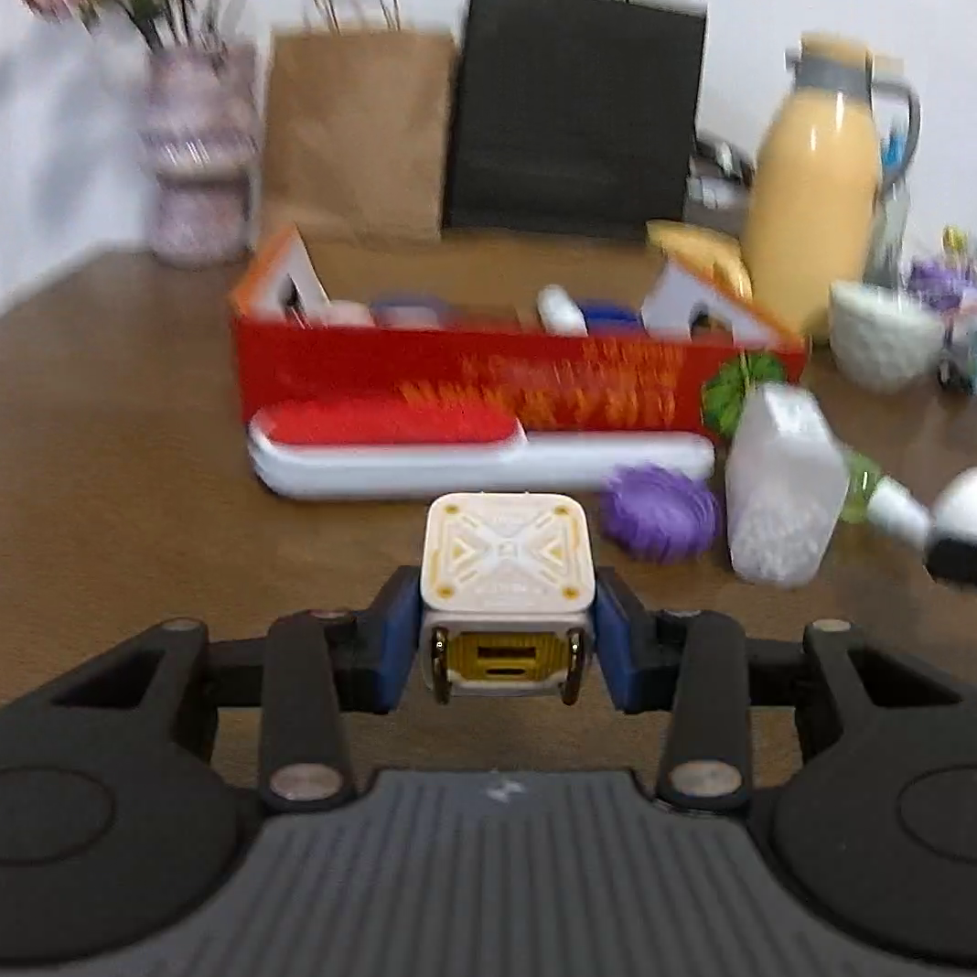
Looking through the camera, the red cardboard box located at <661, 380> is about 37.2 centimeters away.
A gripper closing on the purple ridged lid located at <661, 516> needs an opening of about 5.2 centimeters.
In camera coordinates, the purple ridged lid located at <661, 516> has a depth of 29.1 centimeters.
